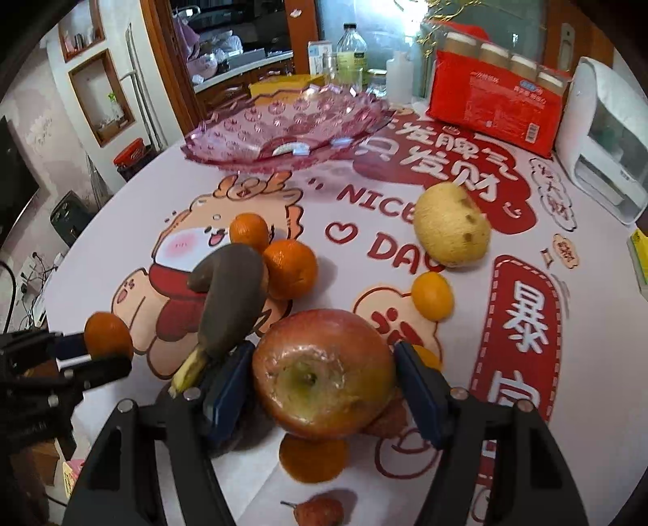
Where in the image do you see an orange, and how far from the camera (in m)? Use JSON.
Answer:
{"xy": [314, 457], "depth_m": 0.106}

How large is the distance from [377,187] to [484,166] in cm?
19.5

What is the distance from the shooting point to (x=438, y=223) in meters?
0.167

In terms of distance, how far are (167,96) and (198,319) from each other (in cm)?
135.8

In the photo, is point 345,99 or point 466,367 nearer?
point 466,367

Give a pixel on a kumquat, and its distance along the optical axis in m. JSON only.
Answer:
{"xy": [431, 295], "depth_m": 0.164}

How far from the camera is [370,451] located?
13.1cm

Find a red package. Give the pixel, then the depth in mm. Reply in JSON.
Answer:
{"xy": [498, 109], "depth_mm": 291}

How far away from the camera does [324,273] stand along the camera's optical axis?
0.207m

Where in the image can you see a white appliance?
[604, 162]

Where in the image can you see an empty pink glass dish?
(284, 121)

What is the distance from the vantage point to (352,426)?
85mm

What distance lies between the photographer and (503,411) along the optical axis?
2.44 inches

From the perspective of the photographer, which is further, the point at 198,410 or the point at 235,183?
the point at 235,183

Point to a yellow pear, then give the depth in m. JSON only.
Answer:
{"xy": [452, 227], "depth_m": 0.160}

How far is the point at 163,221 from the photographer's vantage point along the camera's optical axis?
27.4 cm

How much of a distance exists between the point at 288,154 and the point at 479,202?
0.732ft

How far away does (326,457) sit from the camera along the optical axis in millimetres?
107

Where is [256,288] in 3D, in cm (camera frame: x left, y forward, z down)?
(3.7, 13.0, 0.5)

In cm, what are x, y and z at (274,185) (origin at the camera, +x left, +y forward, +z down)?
(6.1, 28.2, -11.4)

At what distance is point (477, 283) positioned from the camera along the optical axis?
18.9cm

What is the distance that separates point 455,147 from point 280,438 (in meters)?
0.436

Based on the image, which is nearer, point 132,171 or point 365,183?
point 365,183
